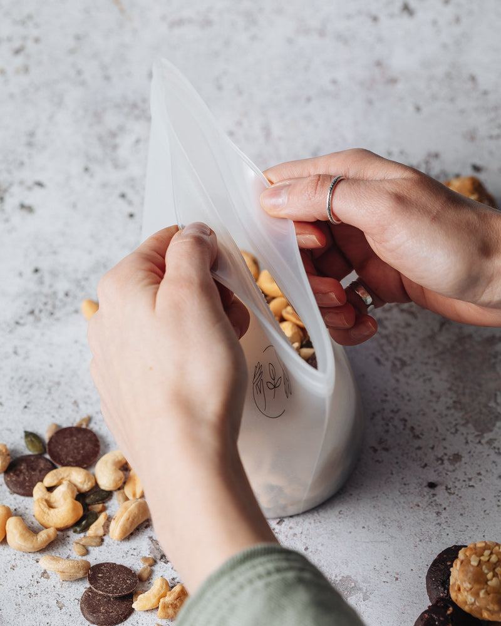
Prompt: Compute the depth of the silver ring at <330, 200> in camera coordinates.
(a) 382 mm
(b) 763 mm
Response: a

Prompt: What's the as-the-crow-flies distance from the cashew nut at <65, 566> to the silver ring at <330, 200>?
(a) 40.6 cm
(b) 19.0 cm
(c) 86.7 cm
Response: b

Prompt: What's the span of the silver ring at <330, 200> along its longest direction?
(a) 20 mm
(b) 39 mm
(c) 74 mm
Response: a

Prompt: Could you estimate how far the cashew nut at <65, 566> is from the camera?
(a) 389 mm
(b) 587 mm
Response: a

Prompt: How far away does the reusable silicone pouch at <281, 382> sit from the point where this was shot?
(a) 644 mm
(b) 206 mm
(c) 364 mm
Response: c

